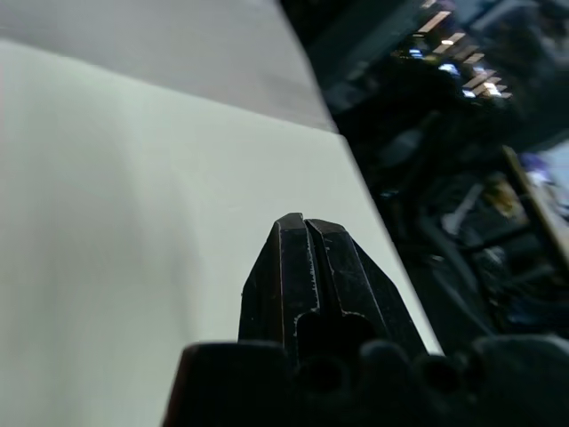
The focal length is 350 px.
In terms of distance from the camera, does point [358, 300] exceed point [196, 243]? Answer yes or no.
No
How far off is point [185, 209] from point [358, 300]? [inches] Round it. Digits only.
6
Compare the depth of point [160, 278] and point [185, 209]; which is closer to the camera?
point [160, 278]
If you measured from the camera, would point [414, 337] or point [198, 278] be closer?
point [414, 337]
depth of point [43, 333]
[inches] Round it. Digits only.
5
